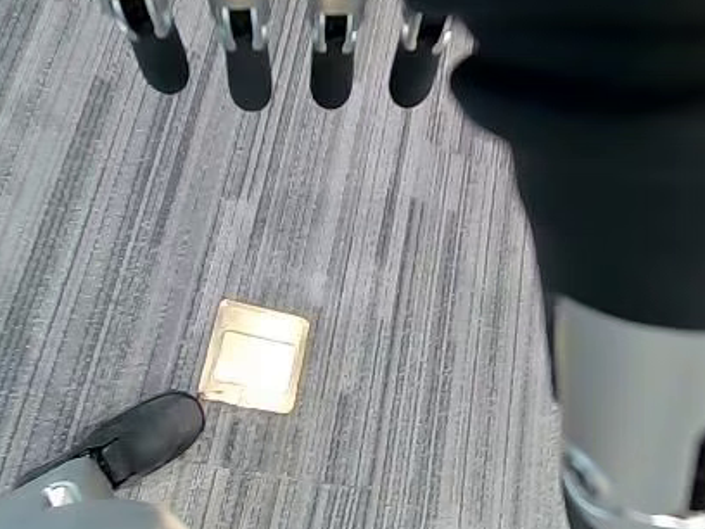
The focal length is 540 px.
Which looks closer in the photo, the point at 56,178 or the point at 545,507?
the point at 56,178

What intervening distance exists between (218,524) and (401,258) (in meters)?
0.386

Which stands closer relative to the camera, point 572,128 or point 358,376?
point 572,128

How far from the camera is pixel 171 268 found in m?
0.599

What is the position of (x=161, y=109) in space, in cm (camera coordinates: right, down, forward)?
(-22.8, -18.5, 62.8)

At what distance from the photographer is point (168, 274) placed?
1.955 feet

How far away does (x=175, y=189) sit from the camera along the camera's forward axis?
2.024 feet

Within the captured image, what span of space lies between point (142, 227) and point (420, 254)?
1.176ft

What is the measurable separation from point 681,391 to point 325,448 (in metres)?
0.590

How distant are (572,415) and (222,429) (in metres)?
0.551

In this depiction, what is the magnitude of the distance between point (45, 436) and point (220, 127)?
39.6 cm

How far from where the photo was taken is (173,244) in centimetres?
60.4

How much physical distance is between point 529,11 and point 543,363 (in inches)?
31.11

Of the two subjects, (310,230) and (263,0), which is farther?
(310,230)

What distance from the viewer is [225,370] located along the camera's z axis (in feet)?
1.964

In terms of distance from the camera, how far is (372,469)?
0.649m

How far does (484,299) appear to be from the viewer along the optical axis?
768 millimetres

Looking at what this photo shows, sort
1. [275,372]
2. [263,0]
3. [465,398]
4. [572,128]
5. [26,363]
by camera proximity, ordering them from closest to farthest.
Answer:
1. [572,128]
2. [263,0]
3. [26,363]
4. [275,372]
5. [465,398]

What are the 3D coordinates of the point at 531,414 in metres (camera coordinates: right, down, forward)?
(0.242, 0.205, 0.767)

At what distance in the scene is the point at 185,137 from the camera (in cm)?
63.3

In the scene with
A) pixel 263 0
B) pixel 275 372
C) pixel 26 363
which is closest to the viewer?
pixel 263 0

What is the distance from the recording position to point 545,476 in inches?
29.79

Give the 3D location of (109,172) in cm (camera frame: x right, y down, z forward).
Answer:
(-27.6, -10.5, 59.3)
